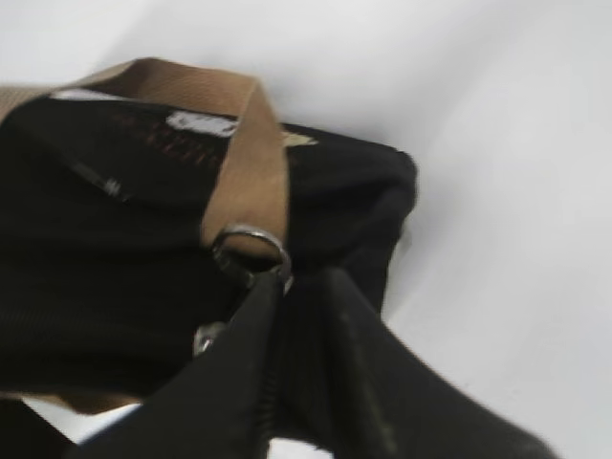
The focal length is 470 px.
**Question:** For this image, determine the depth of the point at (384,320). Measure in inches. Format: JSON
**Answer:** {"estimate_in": 13.2}

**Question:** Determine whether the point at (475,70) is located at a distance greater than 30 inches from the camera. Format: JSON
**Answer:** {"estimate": false}

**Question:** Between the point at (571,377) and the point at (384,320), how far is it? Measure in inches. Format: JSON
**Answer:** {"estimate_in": 5.3}

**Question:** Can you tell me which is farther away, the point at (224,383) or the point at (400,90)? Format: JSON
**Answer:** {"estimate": "point at (400,90)"}

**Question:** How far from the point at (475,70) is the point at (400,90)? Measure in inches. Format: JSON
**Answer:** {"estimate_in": 2.0}

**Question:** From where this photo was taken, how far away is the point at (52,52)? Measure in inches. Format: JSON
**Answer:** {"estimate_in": 13.1}

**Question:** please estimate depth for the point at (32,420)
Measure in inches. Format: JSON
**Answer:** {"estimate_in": 14.2}

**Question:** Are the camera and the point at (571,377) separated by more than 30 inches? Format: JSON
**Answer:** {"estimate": false}

